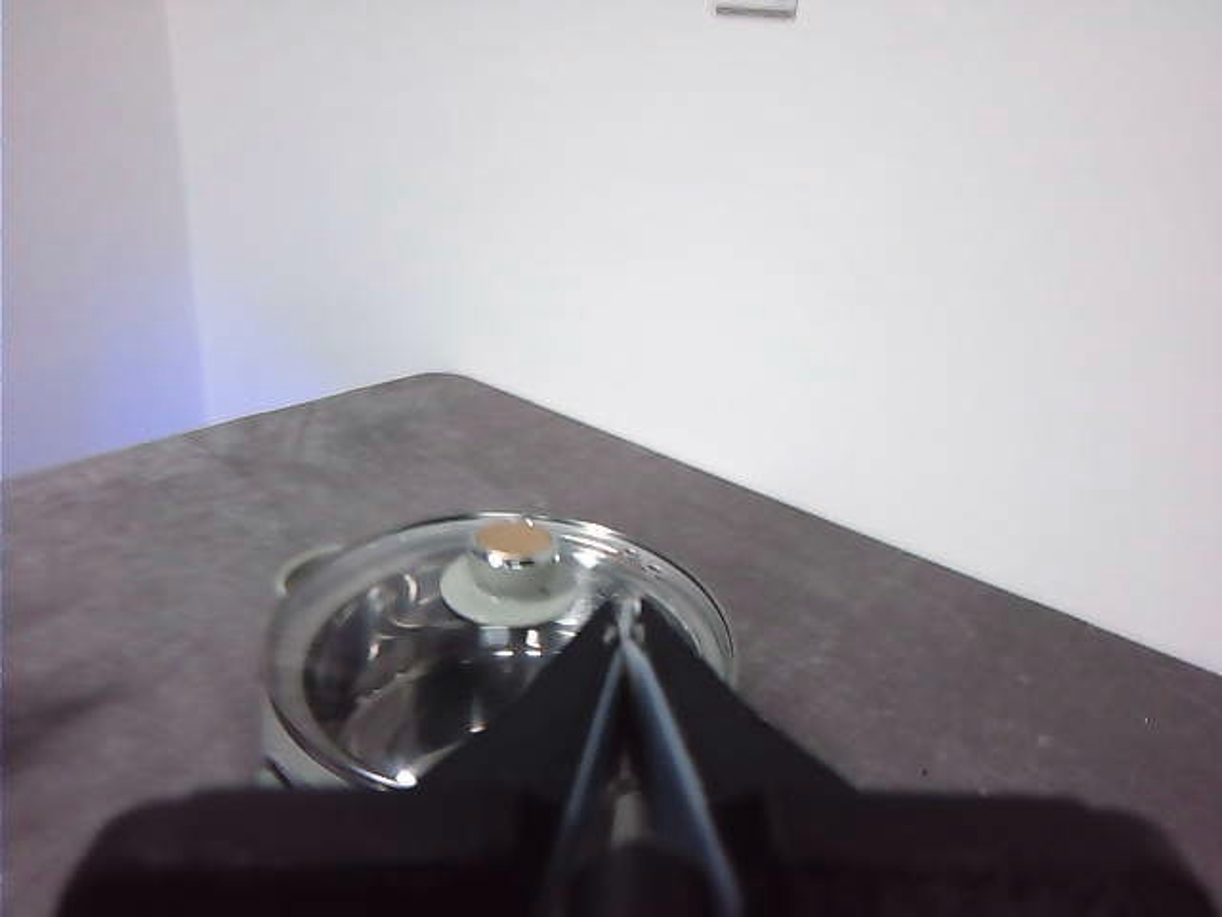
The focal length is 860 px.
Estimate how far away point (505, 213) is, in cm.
102.7
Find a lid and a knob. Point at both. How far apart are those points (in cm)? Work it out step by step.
Lid: at (413, 640), depth: about 53.6 cm
Knob: at (514, 558), depth: about 41.1 cm
Offset in the image plane: about 10.3 cm
Depth offset = 53.6 - 41.1 = 12.5 cm
Total distance = sqrt(offset in the image plane^2 + depth offset^2) = sqrt(10.3^2 + 12.5^2) = 16.2 cm
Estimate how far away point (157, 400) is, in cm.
138.8
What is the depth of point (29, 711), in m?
0.545
